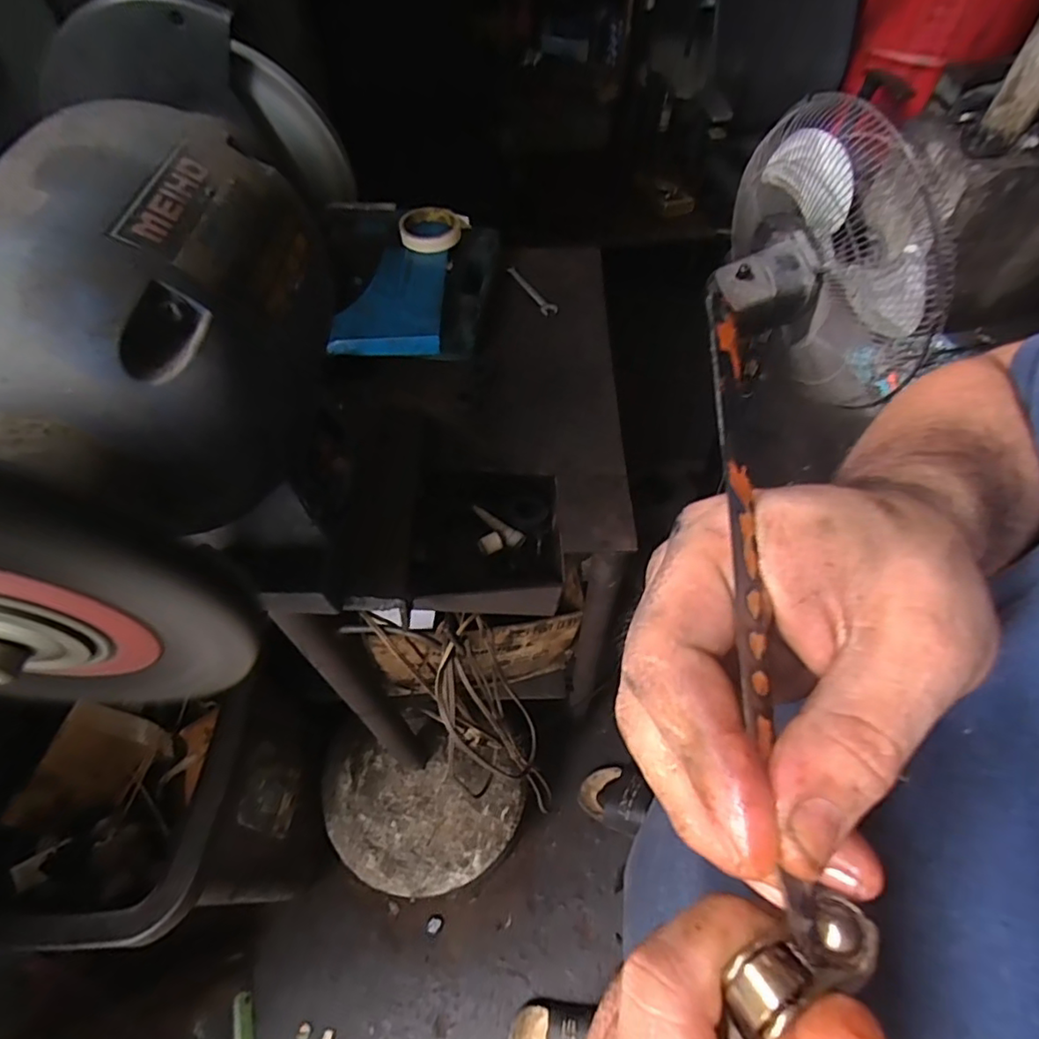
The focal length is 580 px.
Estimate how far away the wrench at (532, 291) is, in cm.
93.7
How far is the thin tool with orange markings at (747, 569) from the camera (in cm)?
13.5
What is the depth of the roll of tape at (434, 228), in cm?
87.0
